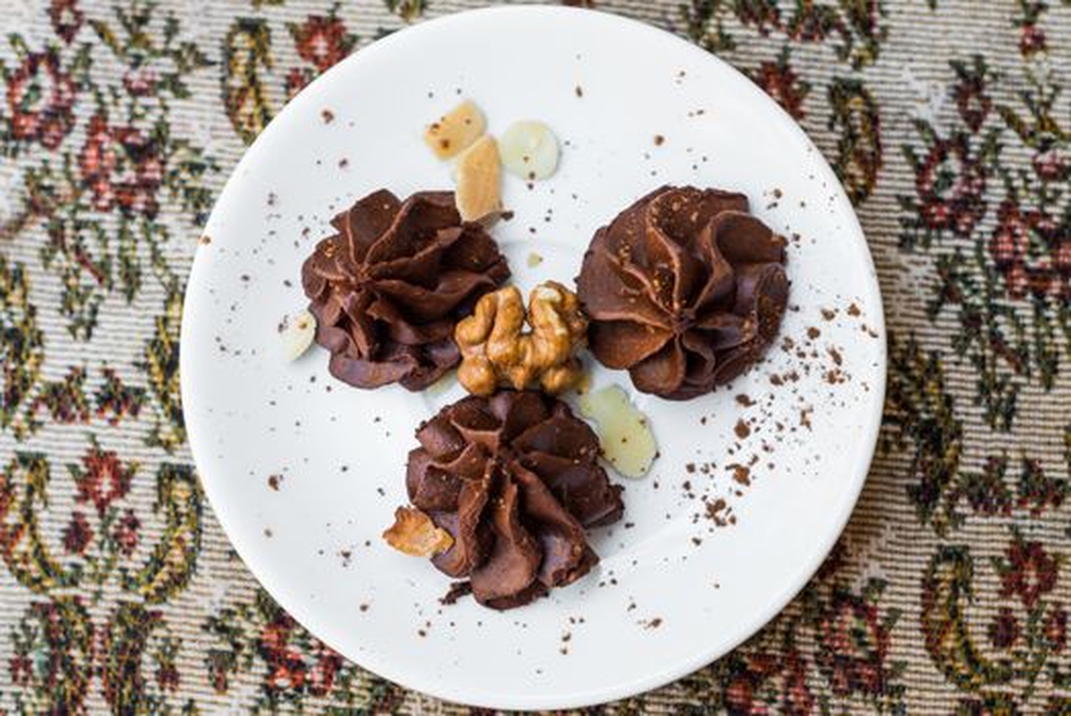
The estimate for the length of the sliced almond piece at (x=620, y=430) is 0.02m.
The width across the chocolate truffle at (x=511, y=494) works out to 0.04m.
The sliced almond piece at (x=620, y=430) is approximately 0.01m in width.
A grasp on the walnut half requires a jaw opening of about 0.02m.
